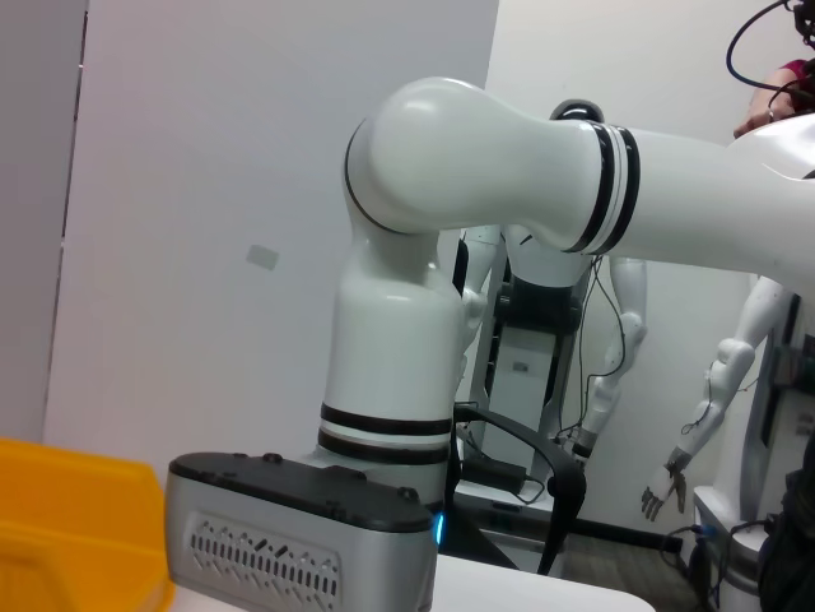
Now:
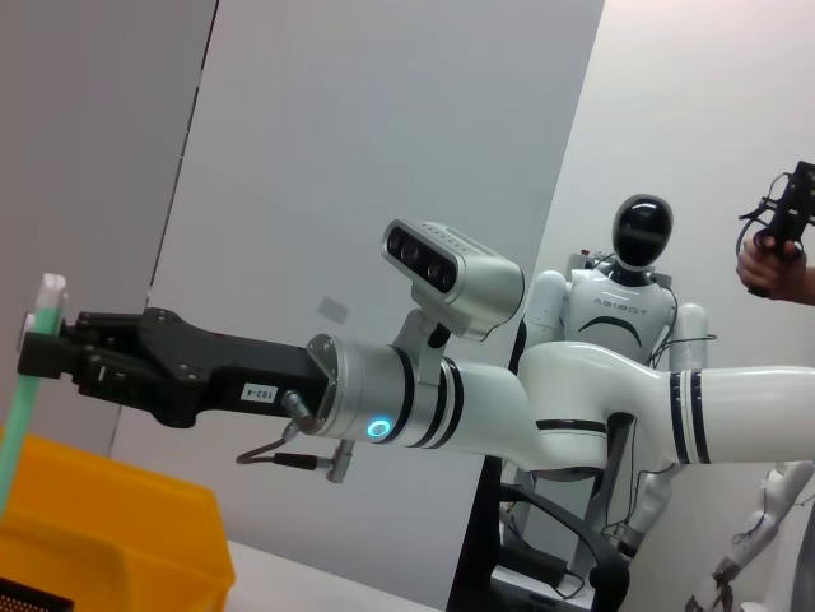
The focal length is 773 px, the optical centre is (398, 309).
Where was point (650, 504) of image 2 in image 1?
[600, 405]
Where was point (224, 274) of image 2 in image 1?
[140, 229]
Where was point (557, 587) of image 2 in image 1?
[518, 493]
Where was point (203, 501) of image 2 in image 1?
[140, 477]
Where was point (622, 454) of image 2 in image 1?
[570, 360]
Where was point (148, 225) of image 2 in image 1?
[48, 183]
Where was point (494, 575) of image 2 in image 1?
[457, 490]
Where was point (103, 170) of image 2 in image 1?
out of view
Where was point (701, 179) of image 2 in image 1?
[629, 78]
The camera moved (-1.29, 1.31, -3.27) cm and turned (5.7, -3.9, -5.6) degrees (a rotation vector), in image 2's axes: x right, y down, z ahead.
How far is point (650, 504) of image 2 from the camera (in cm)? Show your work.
In image 1: (600, 405)
Lens distortion: small
With the camera's turn undone = (600, 405) rotated by (-5.7, 3.9, 5.6) degrees = (647, 510)
Shift in y = 510 - 504 = 6 px, too small to triangulate
Depth by eye ≈ 224.8 cm
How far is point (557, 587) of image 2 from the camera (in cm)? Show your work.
In image 1: (518, 493)
Lens distortion: small
With the camera's turn undone = (518, 493) rotated by (-5.7, 3.9, 5.6) degrees = (554, 593)
Shift in y = 593 - 587 = 6 px, too small to triangulate
Depth by eye ≈ 242.6 cm
